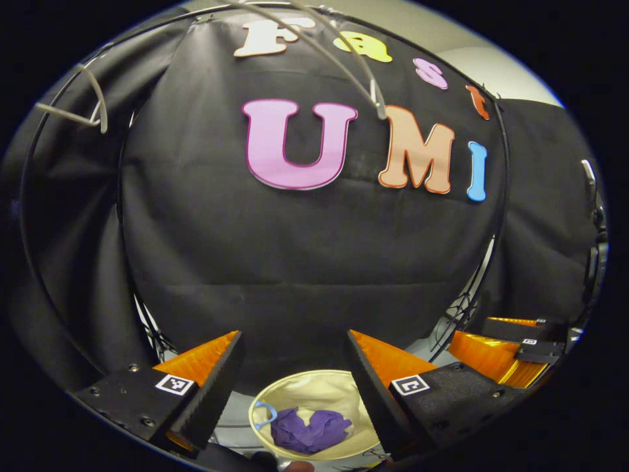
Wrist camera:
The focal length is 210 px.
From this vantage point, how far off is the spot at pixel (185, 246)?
495 mm
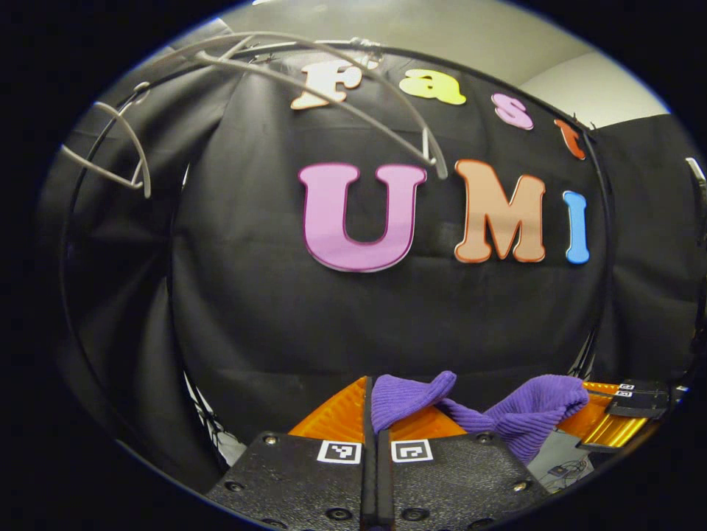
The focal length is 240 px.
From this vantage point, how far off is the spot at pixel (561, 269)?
492 mm
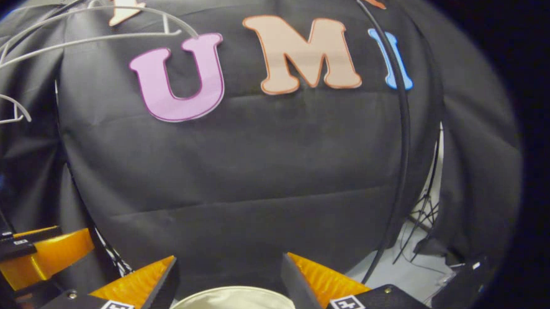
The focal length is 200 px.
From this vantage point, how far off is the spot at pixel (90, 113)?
424 mm
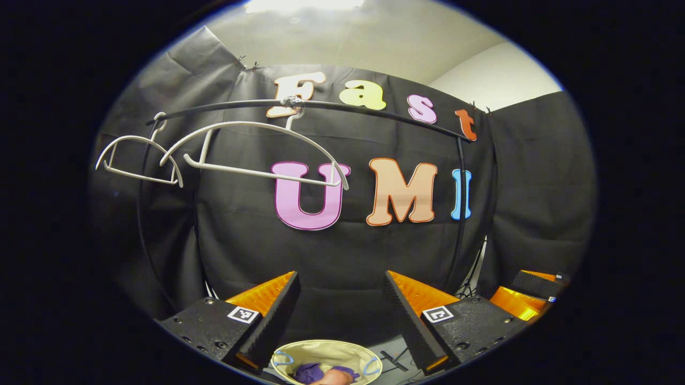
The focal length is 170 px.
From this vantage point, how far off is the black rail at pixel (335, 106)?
291 mm
